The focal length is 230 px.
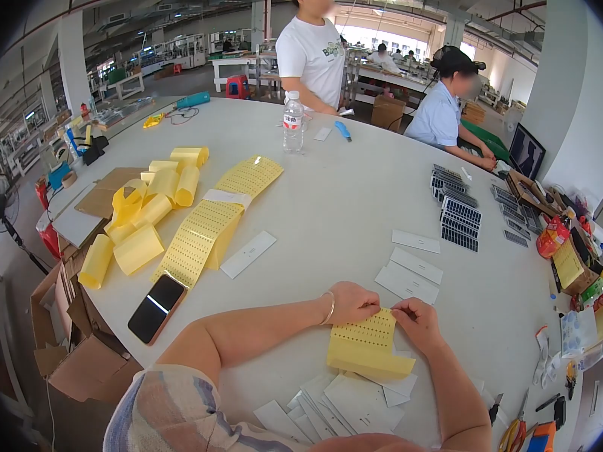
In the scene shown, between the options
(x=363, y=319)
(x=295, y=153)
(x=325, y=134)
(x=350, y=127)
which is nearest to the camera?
(x=363, y=319)

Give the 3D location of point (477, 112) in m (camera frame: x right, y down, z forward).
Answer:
(2.254, -1.493, 2.088)

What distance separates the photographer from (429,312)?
0.334m

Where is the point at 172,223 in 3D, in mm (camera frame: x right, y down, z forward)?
(-345, -6, 551)

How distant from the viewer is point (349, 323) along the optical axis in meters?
0.379

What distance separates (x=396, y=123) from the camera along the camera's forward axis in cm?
270.2

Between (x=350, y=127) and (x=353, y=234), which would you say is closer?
(x=353, y=234)

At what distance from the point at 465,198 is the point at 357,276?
0.473 m

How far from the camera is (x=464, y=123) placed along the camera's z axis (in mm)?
1299

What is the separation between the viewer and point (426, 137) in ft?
3.333

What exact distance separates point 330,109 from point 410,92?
330.5 centimetres

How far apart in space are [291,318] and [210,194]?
0.382 metres

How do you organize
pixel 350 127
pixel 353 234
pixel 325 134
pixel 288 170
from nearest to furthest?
1. pixel 353 234
2. pixel 288 170
3. pixel 325 134
4. pixel 350 127

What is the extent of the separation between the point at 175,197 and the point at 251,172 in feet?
0.739

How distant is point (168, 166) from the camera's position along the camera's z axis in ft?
2.041

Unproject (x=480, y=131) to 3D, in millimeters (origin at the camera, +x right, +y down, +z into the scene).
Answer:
(1333, -719, 1245)

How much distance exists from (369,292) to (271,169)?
45.6 centimetres

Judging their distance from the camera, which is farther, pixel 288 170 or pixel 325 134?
pixel 325 134

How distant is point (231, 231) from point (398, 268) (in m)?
0.383

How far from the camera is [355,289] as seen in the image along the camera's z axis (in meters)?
0.372

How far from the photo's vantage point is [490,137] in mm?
1209

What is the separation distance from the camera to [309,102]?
105.9cm

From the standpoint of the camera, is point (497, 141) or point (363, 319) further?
point (497, 141)
